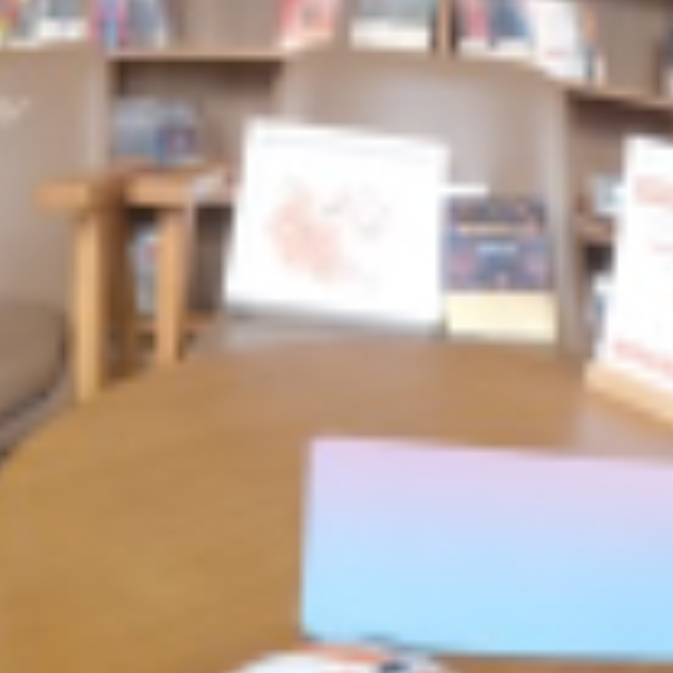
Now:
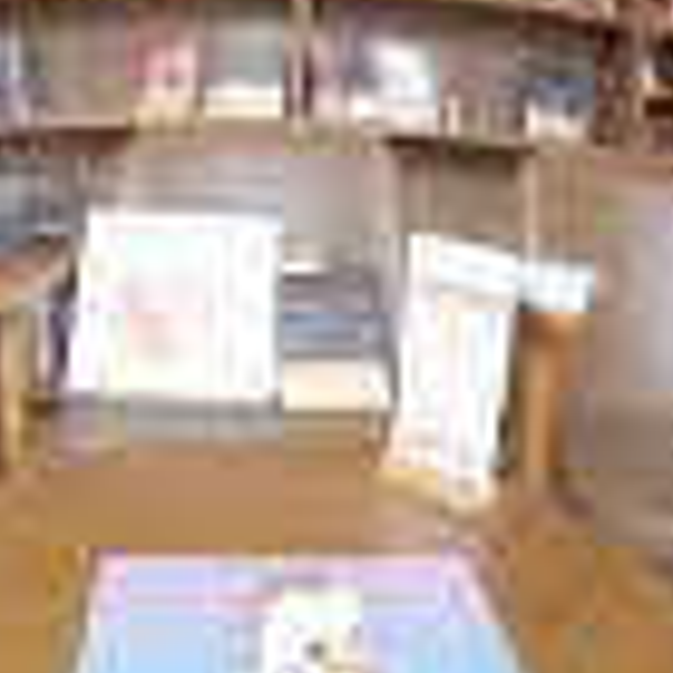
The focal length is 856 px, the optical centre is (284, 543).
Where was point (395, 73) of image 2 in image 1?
[541, 24]
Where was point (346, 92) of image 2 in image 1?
[492, 40]
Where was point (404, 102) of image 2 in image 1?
[551, 53]
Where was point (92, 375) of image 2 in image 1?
[250, 286]
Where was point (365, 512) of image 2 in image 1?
[573, 420]
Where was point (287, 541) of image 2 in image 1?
[509, 436]
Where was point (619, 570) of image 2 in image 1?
out of view
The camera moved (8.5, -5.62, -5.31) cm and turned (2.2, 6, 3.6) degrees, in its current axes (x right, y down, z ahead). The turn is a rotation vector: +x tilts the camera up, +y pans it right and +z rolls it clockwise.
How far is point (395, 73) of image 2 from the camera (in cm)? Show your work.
Match in image 1: (541, 24)
Lens distortion: too large to triangulate
Depth by eye ≈ 184.9 cm
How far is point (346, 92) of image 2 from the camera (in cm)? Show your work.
Match in image 1: (492, 40)
Lens distortion: too large to triangulate
Depth by eye ≈ 186.1 cm
